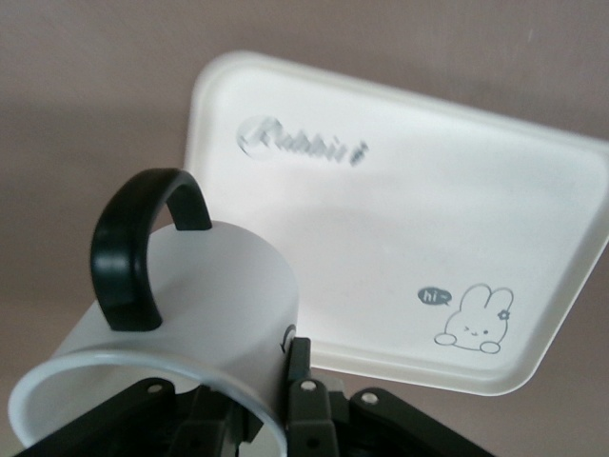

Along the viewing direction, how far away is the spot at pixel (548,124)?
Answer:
25.0 centimeters
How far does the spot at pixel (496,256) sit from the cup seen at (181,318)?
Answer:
25.0 centimeters
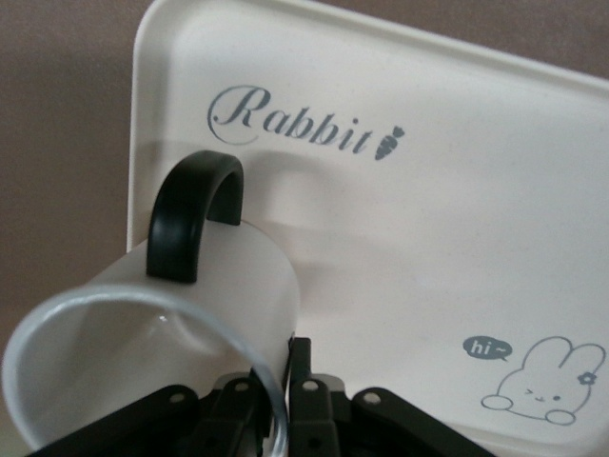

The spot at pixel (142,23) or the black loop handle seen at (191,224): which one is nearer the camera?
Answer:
the black loop handle seen at (191,224)
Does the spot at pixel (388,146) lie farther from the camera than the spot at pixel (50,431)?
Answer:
yes
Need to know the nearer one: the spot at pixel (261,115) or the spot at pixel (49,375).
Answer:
the spot at pixel (49,375)
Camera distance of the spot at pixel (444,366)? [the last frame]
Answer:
21.5 centimeters
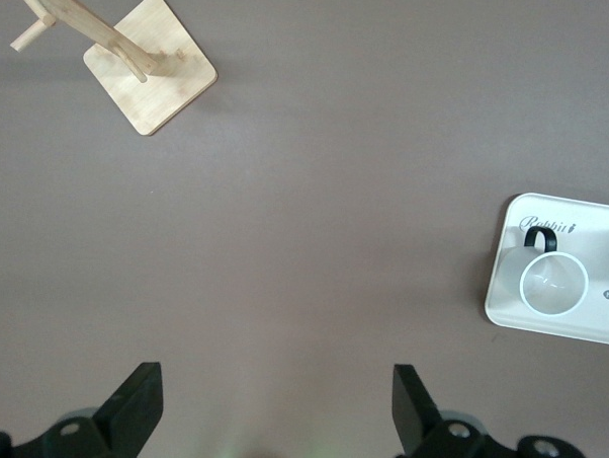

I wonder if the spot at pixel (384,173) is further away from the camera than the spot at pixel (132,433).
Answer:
yes
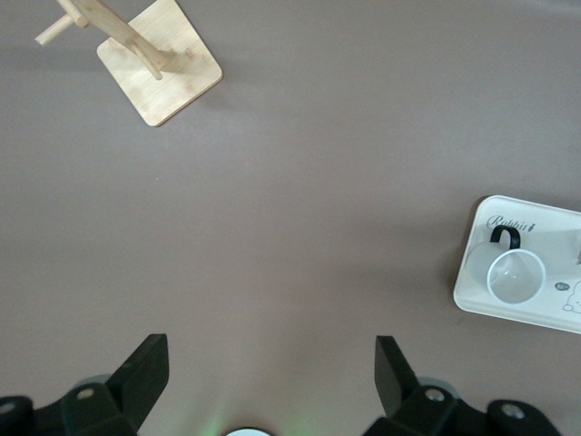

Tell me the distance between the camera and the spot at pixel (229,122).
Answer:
61.9 centimeters
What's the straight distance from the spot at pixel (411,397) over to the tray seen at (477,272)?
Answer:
58.0 centimeters
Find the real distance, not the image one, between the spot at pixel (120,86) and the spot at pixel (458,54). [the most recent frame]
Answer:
58.6 centimeters
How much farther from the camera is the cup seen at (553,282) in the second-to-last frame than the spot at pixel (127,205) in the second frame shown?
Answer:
42.2 centimeters
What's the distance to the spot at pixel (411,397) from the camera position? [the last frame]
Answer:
10.7 centimeters
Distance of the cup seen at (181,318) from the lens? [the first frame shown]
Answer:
11.6 centimeters
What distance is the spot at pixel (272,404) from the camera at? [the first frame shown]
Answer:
11.7 centimeters
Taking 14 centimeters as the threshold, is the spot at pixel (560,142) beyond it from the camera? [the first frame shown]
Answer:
yes
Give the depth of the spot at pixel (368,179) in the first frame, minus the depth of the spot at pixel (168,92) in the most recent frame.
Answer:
-34.3 centimeters
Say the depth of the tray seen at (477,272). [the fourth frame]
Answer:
61.1 centimeters
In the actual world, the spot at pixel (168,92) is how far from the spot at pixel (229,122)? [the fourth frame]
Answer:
11.4 centimeters
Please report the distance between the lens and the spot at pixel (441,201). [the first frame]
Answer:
26.8 centimeters
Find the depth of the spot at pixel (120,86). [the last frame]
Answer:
60.5 centimeters
